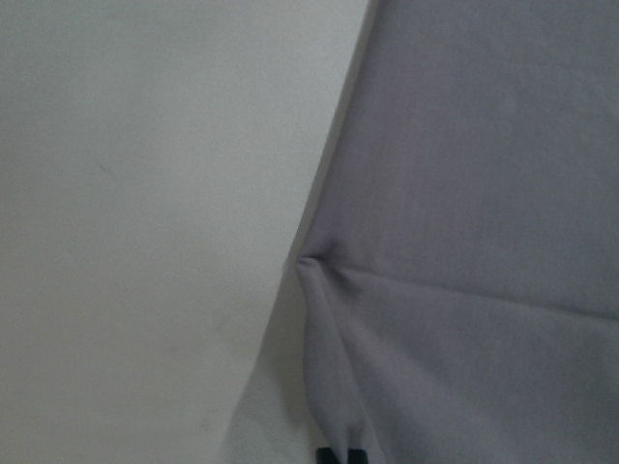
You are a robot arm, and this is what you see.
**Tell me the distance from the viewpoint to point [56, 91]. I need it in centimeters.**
19.0 cm.

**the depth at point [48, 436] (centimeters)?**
Somewhere near 17.4 cm.

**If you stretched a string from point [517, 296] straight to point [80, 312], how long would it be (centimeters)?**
Looks like 19.2 cm.

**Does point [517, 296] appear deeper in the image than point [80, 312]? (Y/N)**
Y

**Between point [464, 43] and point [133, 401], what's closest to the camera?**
The nearer one is point [133, 401].

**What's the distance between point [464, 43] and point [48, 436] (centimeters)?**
My estimate is 25.2 cm.

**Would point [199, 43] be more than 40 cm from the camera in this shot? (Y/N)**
N

